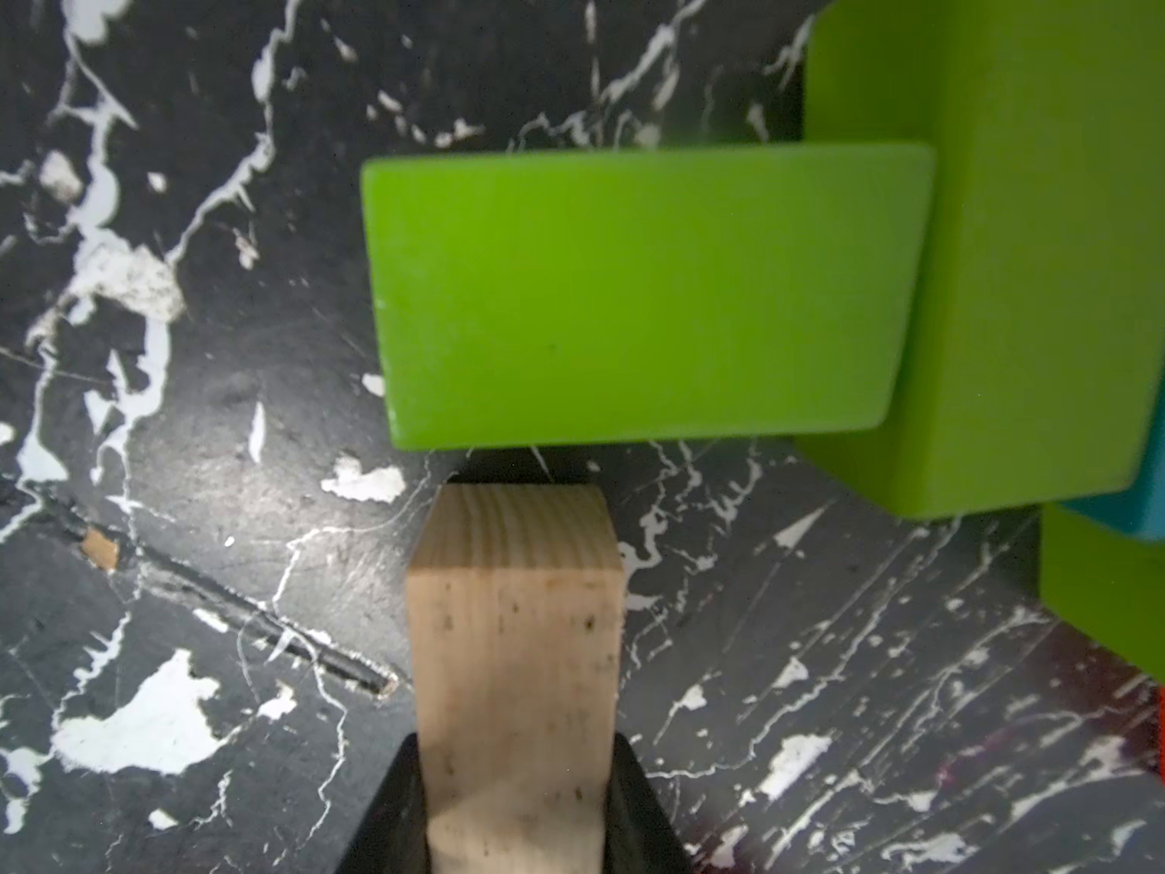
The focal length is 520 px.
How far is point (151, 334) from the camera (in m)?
0.086
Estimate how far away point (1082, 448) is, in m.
0.065
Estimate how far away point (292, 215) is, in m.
0.081
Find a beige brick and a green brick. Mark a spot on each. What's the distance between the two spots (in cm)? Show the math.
Beige brick: pixel (516, 638), depth ≈ 7.0 cm
Green brick: pixel (637, 294), depth ≈ 5.8 cm
Gap across the image ≈ 4.2 cm
Depth gap = 7.0 − 5.8 = 1.2 cm
Straight-line distance = √(gap across the image² + depth gap²) = √(4.2² + 1.2²) = 4.4 cm
